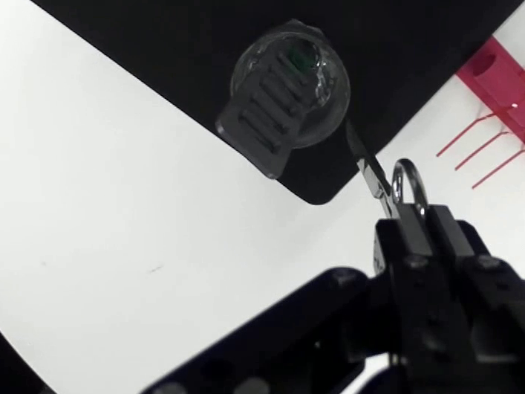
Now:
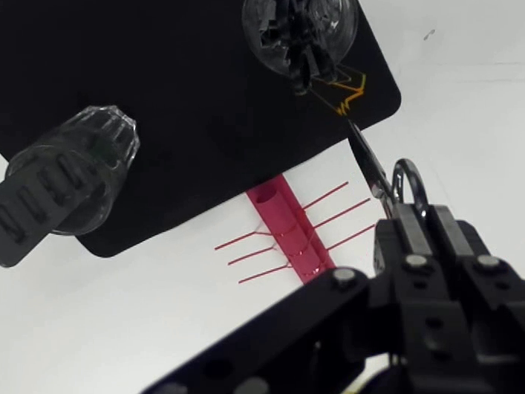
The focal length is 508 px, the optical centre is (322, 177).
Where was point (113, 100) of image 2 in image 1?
[291, 14]
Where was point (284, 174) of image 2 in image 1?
[495, 34]
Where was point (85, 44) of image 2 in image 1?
out of view
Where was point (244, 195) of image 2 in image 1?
[455, 77]
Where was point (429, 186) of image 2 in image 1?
out of view
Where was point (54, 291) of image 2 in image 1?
[282, 257]
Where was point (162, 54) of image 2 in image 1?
out of view
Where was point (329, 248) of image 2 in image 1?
out of view
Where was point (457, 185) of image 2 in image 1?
out of view
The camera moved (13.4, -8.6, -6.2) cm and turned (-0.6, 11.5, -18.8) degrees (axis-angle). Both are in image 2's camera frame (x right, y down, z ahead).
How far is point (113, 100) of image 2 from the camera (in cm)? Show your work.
In image 1: (291, 14)
Lens distortion: small
Corrected for the turn = (291, 14) rotated by (0.6, -11.5, 18.8) degrees = (245, -14)
Shift in x = 245 - 113 = 132 px
Pixels from centre = 245 - 322 = -77 px
Depth = (focal length · move right - pixels from centre · move ahead) / shift = (508 · 13.4 - (-77) · (-6.2)) / 132 = (6807.2 - 477.4) / 132 = 6329.8 / 132 = 48.0 cm
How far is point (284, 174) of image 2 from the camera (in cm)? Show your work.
In image 1: (495, 34)
Lens distortion: small
Corrected for the turn = (495, 34) rotated by (0.6, -11.5, 18.8) degrees = (424, 80)
Shift in x = 424 - 284 = 140 px
Pixels from centre = 424 - 322 = 102 px
Depth = (focal length · move right - pixels from centre · move ahead) / shift = (508 · 13.4 - 102 · (-6.2)) / 140 = (6807.2 - (-632.4)) / 140 = 7439.6 / 140 = 53.1 cm
